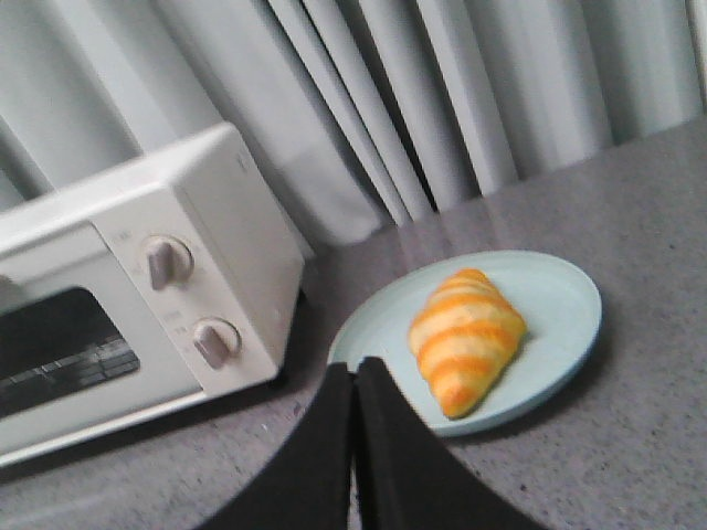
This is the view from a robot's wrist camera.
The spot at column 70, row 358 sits 43.5 centimeters from the camera.
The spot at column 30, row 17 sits 61.9 centimeters from the camera.
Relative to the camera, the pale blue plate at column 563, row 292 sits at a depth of 40.9 centimeters.
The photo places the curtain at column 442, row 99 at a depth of 63.6 centimeters.
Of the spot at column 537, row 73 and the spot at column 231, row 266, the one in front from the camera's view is the spot at column 231, row 266.
